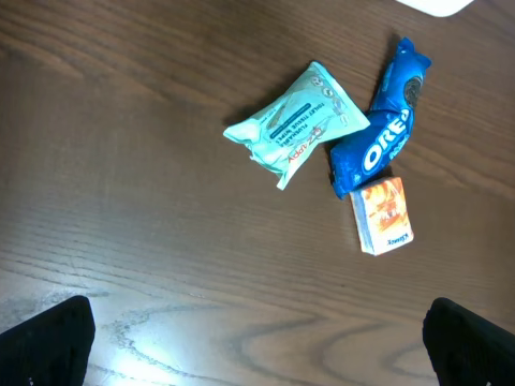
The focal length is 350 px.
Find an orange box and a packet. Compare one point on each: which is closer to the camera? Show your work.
Orange box: pixel (379, 204), depth ≈ 36.1 cm
Packet: pixel (314, 114), depth ≈ 32.0 cm
Depths: 32.0 < 36.1
Closer to the camera: packet
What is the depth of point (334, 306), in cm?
38.4
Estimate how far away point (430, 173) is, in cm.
41.7
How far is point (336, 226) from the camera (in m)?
0.38
